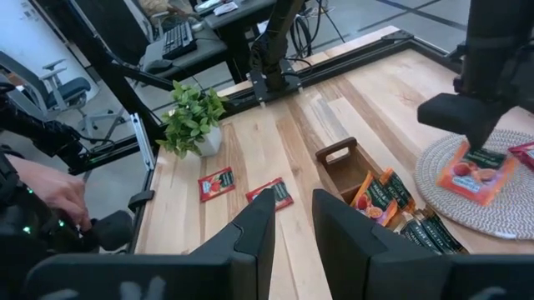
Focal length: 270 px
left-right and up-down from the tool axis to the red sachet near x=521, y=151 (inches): 13.6 right / 3.0 down
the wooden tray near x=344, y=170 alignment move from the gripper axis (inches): 4.6 right / 5.4 down
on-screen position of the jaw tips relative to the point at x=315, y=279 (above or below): above
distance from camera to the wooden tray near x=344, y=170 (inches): 18.2
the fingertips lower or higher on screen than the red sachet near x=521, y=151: lower
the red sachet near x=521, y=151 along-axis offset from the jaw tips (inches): 10.2
